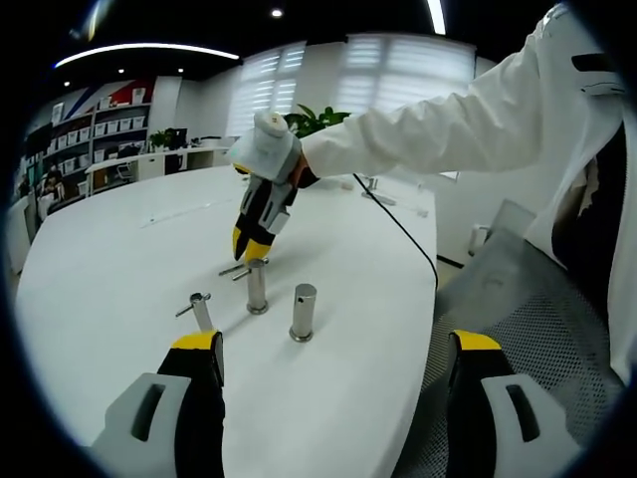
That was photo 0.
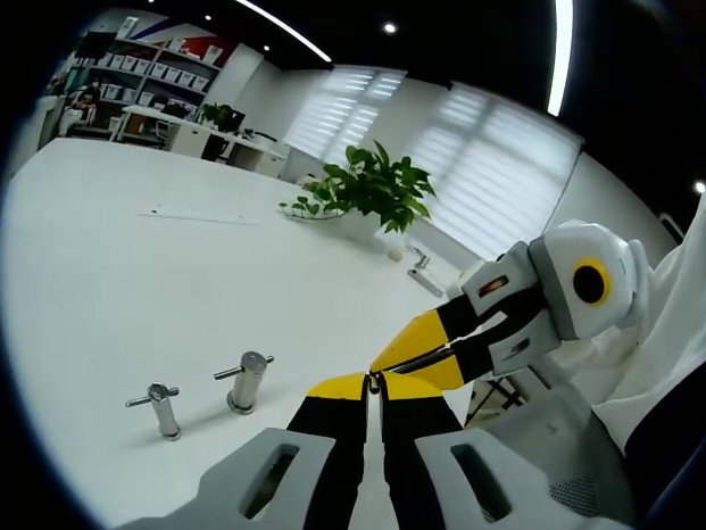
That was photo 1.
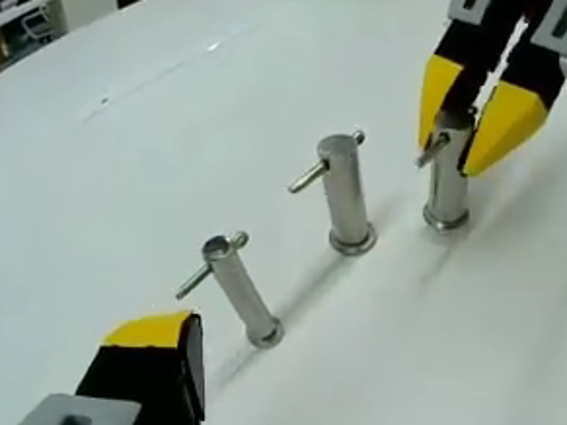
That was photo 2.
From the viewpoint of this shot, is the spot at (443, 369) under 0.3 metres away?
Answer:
yep
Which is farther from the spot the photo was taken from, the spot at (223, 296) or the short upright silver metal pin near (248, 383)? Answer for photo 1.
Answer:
Probably the spot at (223, 296).
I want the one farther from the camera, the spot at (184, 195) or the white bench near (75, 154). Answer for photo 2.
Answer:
The white bench near (75, 154) is farther.
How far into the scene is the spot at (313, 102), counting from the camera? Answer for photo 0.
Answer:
The depth is 2.422 metres.
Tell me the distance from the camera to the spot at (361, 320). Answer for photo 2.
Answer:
I'd say 0.195 metres.
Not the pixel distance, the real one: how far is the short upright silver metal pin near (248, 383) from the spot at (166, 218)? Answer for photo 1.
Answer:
Around 0.364 metres, point to point.
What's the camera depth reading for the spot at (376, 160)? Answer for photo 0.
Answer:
About 0.258 metres from the camera.
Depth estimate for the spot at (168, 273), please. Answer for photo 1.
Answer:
Somewhere near 0.246 metres.
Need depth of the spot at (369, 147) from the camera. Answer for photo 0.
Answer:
Approximately 0.248 metres.
